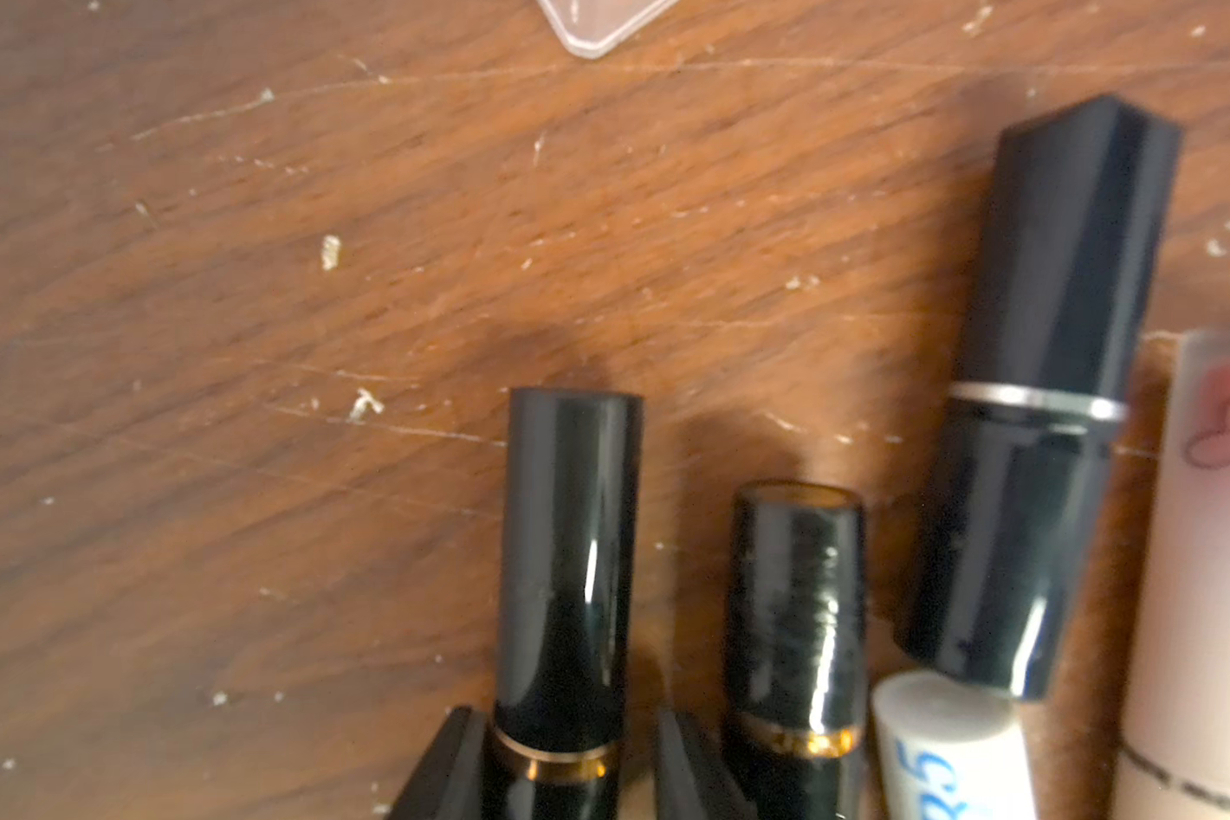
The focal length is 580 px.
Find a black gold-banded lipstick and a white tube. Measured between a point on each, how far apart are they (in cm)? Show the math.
Black gold-banded lipstick: pixel (566, 808), depth ≈ 7.9 cm
White tube: pixel (1195, 667), depth ≈ 8.6 cm
Gap in the image plane ≈ 9.4 cm
Depth gap = 8.6 - 7.9 = 0.7 cm
Total distance = sqrt(gap in the image plane^2 + depth gap^2) = sqrt(9.4^2 + 0.7^2) = 9.4 cm
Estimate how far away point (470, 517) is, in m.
0.098
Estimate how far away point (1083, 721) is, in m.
0.100
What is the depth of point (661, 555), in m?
0.098
